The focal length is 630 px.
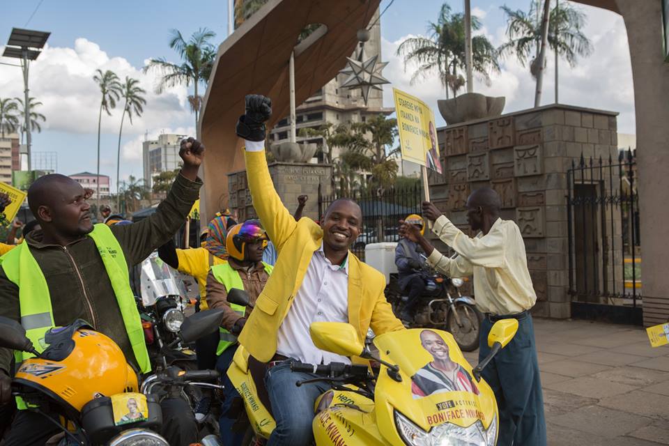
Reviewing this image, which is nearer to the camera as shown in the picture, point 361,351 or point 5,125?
point 361,351

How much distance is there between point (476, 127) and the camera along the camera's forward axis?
1106 centimetres

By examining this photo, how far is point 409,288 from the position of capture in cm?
894

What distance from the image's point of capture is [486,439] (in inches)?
82.1

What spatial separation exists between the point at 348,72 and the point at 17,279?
15742 millimetres

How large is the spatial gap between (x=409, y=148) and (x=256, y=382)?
3.02 metres

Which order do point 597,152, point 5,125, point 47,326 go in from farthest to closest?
point 5,125 > point 597,152 > point 47,326

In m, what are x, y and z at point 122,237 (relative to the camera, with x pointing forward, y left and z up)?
(3.16, 1.07, -0.07)

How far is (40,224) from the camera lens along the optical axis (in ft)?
9.46

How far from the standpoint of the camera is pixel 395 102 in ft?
18.0

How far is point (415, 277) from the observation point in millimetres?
8773

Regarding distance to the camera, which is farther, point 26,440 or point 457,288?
point 457,288

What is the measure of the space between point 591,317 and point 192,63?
95.7 ft

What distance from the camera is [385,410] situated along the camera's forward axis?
2123 millimetres

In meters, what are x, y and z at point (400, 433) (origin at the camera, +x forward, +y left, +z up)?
(2.05, -0.22, -0.69)

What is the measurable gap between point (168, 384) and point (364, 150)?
4512cm

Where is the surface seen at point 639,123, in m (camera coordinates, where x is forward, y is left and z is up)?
(8.69, -4.23, 1.38)

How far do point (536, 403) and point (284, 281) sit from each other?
1.88 m

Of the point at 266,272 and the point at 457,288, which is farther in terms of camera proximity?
the point at 457,288

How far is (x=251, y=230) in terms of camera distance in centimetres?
465

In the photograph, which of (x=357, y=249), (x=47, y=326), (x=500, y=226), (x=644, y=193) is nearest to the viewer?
(x=47, y=326)

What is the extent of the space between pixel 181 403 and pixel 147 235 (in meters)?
0.99

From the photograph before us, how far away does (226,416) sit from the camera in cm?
358
